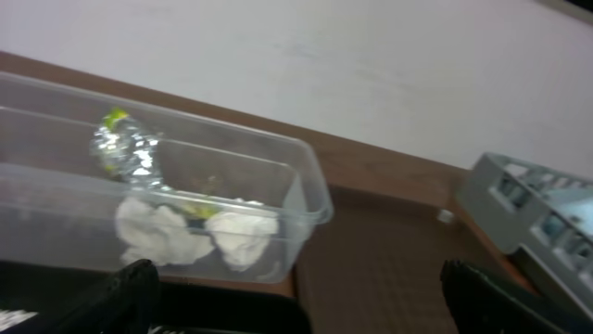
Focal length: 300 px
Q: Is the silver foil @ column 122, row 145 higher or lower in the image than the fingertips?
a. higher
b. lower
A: a
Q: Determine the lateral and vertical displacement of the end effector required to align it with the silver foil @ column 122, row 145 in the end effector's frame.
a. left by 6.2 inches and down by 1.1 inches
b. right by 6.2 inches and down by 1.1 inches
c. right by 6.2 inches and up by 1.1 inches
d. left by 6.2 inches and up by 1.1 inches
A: a
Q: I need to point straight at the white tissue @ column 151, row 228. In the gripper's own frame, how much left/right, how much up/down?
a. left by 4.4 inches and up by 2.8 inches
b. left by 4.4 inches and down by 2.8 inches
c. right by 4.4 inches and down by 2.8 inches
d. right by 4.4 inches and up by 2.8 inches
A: b
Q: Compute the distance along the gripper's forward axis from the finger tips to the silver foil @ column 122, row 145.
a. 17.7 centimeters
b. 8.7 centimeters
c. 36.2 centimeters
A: a
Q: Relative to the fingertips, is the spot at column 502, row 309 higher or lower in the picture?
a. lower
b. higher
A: a
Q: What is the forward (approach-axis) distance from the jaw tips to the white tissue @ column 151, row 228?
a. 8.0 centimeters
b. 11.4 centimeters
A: b
